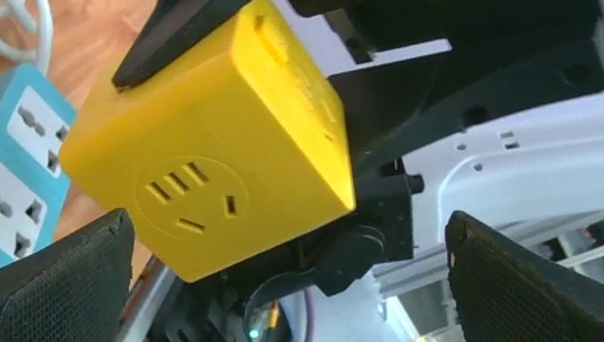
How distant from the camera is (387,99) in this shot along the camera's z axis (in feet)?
0.64

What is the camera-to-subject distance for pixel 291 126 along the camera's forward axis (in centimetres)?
14.7

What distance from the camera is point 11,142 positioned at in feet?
0.79

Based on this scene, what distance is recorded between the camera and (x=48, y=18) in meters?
0.31

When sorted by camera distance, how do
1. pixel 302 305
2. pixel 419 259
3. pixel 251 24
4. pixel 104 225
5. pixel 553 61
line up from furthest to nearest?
pixel 419 259, pixel 302 305, pixel 553 61, pixel 251 24, pixel 104 225

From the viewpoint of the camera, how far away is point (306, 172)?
15.1 cm

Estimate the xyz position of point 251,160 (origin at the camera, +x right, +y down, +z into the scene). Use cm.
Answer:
(-1.3, -0.3, 14.8)

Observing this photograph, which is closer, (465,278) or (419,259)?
(465,278)

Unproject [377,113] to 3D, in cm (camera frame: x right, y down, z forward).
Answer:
(2.5, -1.9, 19.1)

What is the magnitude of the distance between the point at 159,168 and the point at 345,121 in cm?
7.2

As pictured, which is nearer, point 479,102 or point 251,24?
point 251,24

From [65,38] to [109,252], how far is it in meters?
0.28

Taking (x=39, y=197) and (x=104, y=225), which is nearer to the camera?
(x=104, y=225)

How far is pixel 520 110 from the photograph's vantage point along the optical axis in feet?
0.60

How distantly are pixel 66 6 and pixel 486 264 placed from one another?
35.0cm

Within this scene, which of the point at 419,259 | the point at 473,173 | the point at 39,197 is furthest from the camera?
the point at 419,259

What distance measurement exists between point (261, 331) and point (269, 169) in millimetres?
310

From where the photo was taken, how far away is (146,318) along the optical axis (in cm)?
33.0

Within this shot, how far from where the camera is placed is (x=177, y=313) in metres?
0.34

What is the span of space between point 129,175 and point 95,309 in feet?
0.13

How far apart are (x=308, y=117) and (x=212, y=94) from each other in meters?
0.03

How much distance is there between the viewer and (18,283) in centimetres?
9.5

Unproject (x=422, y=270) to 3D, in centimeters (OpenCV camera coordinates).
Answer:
(15.3, 12.7, 75.3)
